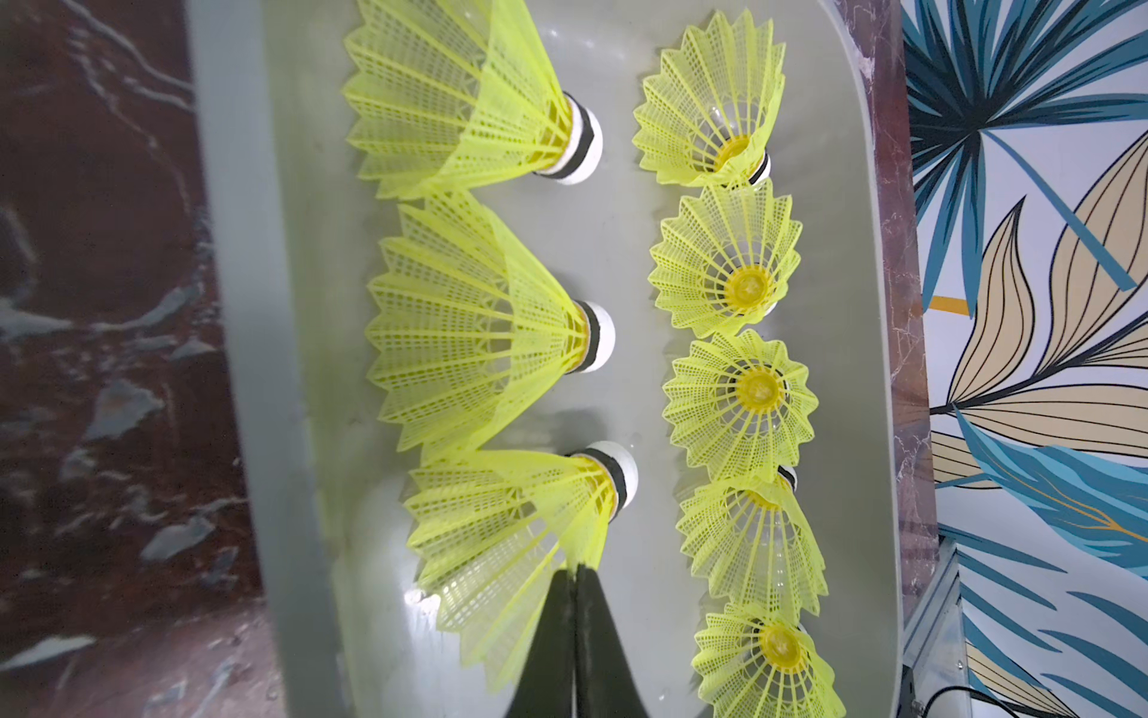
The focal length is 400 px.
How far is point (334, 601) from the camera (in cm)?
6.5
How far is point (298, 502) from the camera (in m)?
0.062
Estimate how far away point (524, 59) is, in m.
0.098
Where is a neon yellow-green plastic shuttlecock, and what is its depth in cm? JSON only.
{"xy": [727, 258], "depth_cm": 19.2}
